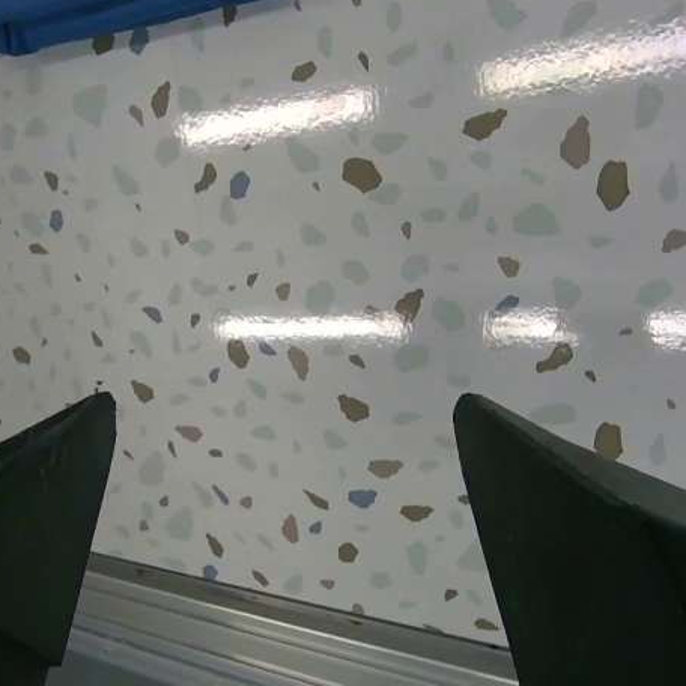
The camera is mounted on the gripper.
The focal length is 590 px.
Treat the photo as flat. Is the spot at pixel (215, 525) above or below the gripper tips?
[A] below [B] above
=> [A]
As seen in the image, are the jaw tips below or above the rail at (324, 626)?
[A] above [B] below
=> [A]
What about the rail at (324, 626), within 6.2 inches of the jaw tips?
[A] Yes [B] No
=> [B]
